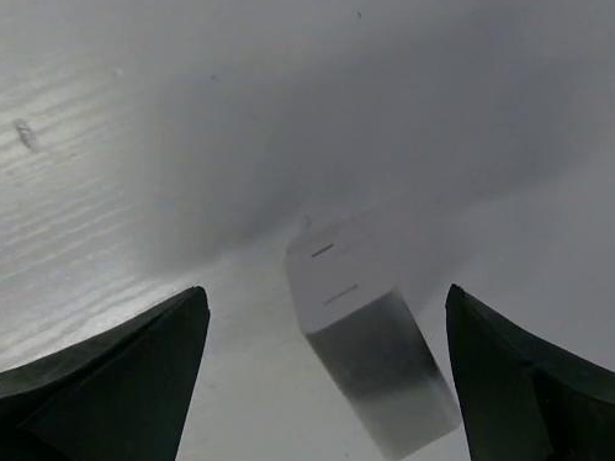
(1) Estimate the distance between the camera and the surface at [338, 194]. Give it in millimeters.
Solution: 169 mm
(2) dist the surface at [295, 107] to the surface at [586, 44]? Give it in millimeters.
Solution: 106 mm
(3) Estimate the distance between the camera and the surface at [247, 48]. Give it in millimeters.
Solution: 149 mm
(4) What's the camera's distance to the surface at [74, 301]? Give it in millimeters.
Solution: 167 mm
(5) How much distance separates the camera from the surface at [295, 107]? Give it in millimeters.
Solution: 157 mm
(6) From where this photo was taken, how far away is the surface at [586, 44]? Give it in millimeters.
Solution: 164 mm
